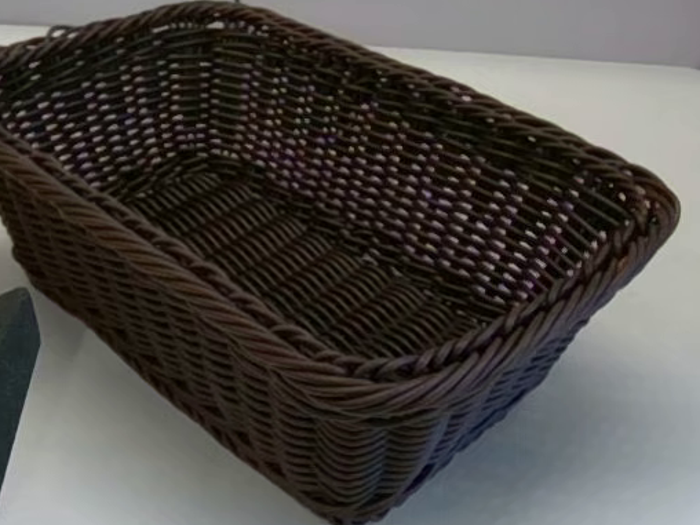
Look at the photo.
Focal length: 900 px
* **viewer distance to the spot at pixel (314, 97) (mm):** 549
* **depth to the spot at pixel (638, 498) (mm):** 404
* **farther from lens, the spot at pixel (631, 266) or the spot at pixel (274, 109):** spot at pixel (274, 109)
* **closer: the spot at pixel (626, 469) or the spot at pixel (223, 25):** spot at pixel (626, 469)
